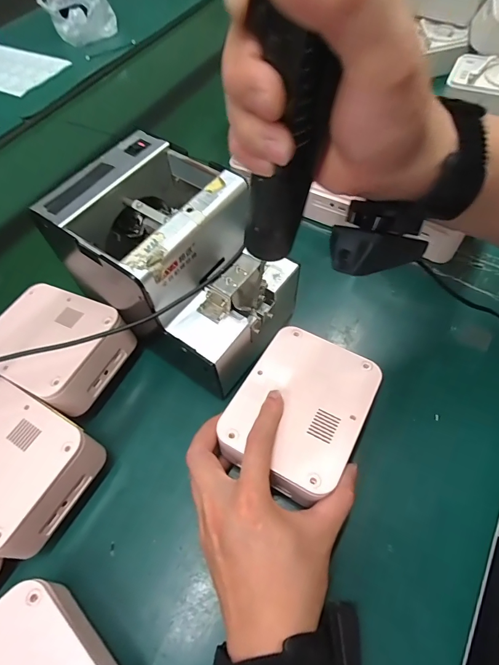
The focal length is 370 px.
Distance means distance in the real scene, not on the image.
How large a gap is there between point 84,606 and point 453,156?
0.382 m

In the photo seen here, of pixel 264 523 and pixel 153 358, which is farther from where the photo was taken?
pixel 153 358

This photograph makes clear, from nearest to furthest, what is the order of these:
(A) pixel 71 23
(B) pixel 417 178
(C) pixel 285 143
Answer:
(C) pixel 285 143 → (B) pixel 417 178 → (A) pixel 71 23

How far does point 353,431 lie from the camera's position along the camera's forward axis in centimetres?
28.5

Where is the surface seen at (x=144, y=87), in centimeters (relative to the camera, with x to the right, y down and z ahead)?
(-19.9, -46.4, 71.1)

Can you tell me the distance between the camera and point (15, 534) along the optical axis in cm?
25.9

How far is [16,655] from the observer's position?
229mm

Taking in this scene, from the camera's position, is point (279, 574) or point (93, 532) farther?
point (93, 532)

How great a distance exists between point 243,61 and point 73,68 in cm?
81.6

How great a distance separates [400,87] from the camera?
0.461 feet

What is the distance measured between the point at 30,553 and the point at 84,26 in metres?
0.982

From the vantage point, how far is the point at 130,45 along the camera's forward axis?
0.786m

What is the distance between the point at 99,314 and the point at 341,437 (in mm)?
236

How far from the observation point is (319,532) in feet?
0.807

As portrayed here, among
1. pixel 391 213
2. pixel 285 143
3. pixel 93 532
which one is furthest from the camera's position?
pixel 93 532

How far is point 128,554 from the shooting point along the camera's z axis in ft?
0.978

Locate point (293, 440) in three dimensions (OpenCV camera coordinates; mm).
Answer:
(33, 81, 281)

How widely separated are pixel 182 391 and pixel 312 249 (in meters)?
0.225

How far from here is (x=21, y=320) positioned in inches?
14.23

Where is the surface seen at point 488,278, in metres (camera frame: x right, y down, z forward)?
(0.263, -0.059, 0.411)

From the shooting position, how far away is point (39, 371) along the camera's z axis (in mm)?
320

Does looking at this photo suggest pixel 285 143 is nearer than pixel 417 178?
Yes

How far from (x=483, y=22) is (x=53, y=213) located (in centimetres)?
67.9
